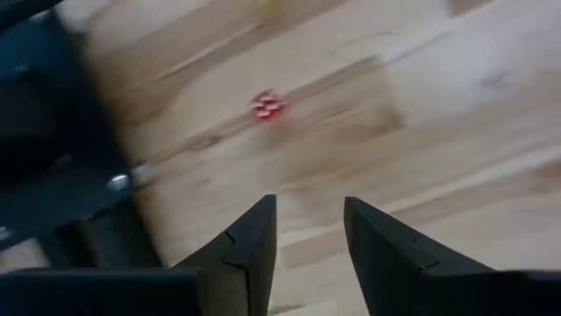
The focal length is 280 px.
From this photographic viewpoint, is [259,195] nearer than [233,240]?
No

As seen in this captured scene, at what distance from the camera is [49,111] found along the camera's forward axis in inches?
6.68

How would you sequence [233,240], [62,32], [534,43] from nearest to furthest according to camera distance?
[233,240] → [534,43] → [62,32]

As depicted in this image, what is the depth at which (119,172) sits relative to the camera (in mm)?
174

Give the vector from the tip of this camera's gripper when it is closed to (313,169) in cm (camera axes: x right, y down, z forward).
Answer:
(0.9, -1.3, 6.6)

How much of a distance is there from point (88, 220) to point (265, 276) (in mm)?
167

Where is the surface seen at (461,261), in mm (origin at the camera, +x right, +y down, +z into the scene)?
(38, 21, 60)

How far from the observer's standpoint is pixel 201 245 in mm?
201

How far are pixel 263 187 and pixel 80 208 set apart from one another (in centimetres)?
11.8

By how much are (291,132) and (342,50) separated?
5.5 centimetres

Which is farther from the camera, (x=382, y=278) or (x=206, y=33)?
(x=206, y=33)

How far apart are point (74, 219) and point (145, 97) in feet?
0.302

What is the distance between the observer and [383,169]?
16.8 centimetres

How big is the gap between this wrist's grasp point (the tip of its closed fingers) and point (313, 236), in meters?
0.081

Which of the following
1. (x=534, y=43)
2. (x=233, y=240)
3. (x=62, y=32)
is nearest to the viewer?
(x=233, y=240)

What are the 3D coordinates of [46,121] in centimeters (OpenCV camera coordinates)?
(-14.0, -2.3, 16.6)

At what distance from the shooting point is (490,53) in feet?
0.482

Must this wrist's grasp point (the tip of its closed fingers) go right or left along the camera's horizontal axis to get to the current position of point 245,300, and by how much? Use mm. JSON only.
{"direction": "left", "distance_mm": 18}

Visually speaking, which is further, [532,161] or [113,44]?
[113,44]

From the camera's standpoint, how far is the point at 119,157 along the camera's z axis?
17.4 centimetres

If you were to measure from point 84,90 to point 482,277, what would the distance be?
0.206 m

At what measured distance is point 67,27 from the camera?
18.9 centimetres

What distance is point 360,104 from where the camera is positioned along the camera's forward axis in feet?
0.537

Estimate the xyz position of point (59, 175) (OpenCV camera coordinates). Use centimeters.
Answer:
(-14.1, 1.0, 17.8)

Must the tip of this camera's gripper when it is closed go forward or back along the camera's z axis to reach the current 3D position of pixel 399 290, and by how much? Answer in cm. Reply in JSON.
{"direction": "back", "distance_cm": 4.6}

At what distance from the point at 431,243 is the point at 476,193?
0.394 feet

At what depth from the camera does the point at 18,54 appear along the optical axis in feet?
0.552
